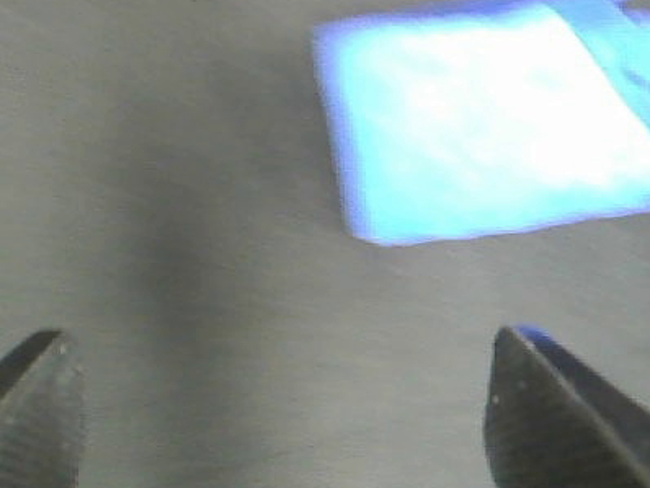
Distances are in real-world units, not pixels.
Distance (the spot at <418, 441>, the spot at <201, 74>) ... 8.8 inches
depth at the spot at <147, 137> ... 16.3 inches
the spot at <402, 341> depth value ... 17.1 inches
the spot at <376, 296> depth (from camera) ... 17.0 inches
viewer distance to the spot at <418, 441> ... 17.0 inches
Distance (the spot at <147, 137>, the spot at <237, 167>) ... 1.9 inches
the spot at <237, 167> depth ... 16.6 inches
